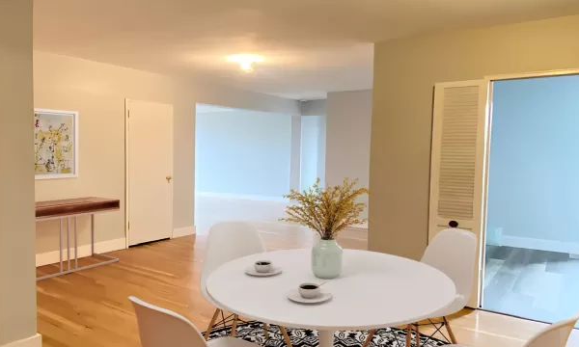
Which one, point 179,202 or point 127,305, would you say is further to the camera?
point 179,202

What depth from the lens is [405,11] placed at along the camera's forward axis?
3217mm

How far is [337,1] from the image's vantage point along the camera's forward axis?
2972 mm

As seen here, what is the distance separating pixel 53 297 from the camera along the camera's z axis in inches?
150

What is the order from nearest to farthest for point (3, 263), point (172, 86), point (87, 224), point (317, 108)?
point (3, 263) → point (87, 224) → point (172, 86) → point (317, 108)

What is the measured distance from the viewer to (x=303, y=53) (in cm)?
465

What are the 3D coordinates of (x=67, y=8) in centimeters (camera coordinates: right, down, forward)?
(-165, -123, 311)

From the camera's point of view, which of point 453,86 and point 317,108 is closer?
point 453,86

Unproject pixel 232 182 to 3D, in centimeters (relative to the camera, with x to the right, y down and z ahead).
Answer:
(-168, 27, 1250)

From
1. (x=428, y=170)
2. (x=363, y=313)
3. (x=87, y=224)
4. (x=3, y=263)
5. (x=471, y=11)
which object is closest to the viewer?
(x=363, y=313)

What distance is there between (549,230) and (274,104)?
5.32 metres

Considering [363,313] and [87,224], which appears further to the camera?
[87,224]

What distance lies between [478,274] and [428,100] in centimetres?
157

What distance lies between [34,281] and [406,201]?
10.2 feet

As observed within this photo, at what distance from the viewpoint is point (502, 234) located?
7060mm

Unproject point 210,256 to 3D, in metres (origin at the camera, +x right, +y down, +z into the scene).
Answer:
(-0.52, 0.54, 2.80)

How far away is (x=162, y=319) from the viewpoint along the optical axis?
1.39 m

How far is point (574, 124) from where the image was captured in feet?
21.1

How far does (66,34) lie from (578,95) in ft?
21.8

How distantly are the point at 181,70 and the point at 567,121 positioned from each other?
18.2 feet

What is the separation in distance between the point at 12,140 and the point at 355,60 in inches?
144

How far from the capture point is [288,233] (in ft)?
23.1

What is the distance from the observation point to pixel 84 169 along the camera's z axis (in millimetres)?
5113
